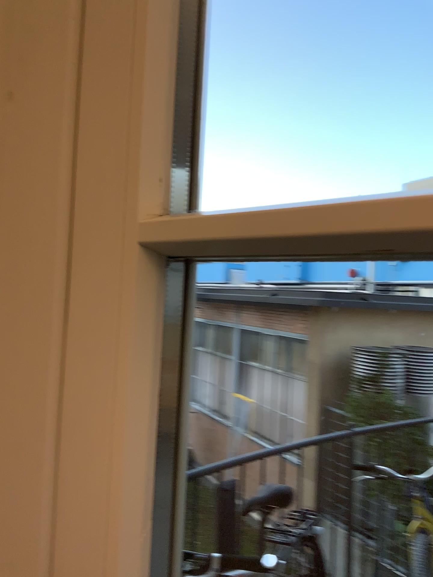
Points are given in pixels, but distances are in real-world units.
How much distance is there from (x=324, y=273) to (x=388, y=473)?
0.68m

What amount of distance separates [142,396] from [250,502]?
0.64m

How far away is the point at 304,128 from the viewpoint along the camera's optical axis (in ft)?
3.46

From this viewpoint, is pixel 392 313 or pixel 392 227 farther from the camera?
pixel 392 313

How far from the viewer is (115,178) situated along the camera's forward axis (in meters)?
0.37

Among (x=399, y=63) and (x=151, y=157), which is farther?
(x=399, y=63)

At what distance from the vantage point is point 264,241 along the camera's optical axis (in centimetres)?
29

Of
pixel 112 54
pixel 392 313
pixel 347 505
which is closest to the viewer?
pixel 112 54

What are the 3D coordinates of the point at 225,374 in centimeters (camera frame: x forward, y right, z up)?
(83, 2, -16)

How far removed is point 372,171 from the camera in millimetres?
1376

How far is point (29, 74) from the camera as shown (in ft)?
1.49

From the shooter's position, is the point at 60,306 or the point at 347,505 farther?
the point at 347,505

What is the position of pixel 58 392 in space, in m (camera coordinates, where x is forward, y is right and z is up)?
(0.41, -0.13, -0.09)

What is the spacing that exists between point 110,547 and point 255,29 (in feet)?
2.81

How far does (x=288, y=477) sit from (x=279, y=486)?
0.27 ft

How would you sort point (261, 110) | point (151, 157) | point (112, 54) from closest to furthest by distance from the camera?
1. point (151, 157)
2. point (112, 54)
3. point (261, 110)

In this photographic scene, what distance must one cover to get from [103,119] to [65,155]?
0.16 feet

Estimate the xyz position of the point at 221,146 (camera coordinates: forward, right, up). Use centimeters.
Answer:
(83, 1, 23)

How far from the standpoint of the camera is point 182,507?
40cm

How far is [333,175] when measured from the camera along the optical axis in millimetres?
1184

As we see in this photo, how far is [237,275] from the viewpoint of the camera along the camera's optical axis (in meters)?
0.86

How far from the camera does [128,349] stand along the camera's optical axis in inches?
13.8

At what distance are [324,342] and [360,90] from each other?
69 centimetres
